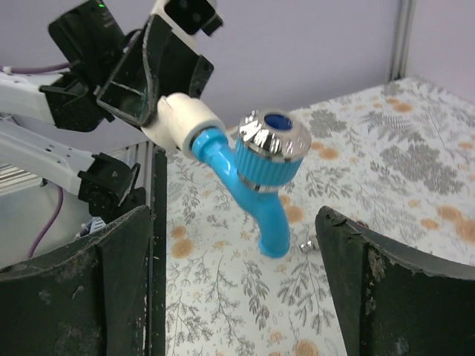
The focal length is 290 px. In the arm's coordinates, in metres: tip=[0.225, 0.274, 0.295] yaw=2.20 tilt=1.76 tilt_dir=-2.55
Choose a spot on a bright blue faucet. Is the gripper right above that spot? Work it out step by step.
Bright blue faucet: pixel (272, 144)
Spot straight below the gripper: below the picture
Error right in the picture ≈ 0.024 m
Error up in the picture ≈ 0.013 m
Picture right, in the arm's axes = (cos(yaw), sin(yaw)) = (cos(2.20), sin(2.20)) = (-0.589, 0.808)
Picture up, in the arm's axes = (-sin(yaw), cos(yaw)) = (-0.808, -0.589)
Move = error right * picture right + error up * picture up = 0.024 * (-0.589, 0.808) + 0.013 * (-0.808, -0.589) = (-0.025, 0.012) m
New position = tip + move = (0.225, 0.274) + (-0.025, 0.012) = (0.200, 0.286) m
Distance to move = sqrt((-0.025)^2 + 0.012^2) = 0.028 m
Lined up (within 0.02 m)? 0.028 >= 0.02, so no
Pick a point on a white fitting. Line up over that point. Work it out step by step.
White fitting: pixel (183, 115)
Spot straight below the gripper: below the picture
Error right in the picture ≈ -0.033 m
Error up in the picture ≈ 0.086 m
Picture right, in the arm's axes = (cos(yaw), sin(yaw)) = (cos(2.20), sin(2.20)) = (-0.589, 0.808)
Picture up, in the arm's axes = (-sin(yaw), cos(yaw)) = (-0.808, -0.589)
Move = error right * picture right + error up * picture up = -0.033 * (-0.589, 0.808) + 0.086 * (-0.808, -0.589) = (-0.050, -0.077) m
New position = tip + move = (0.225, 0.274) + (-0.050, -0.077) = (0.175, 0.197) m
Distance to move = sqrt((-0.050)^2 + (-0.077)^2) = 0.092 m
Lined up before moving (within 0.02 m)? 0.092 >= 0.02, so no
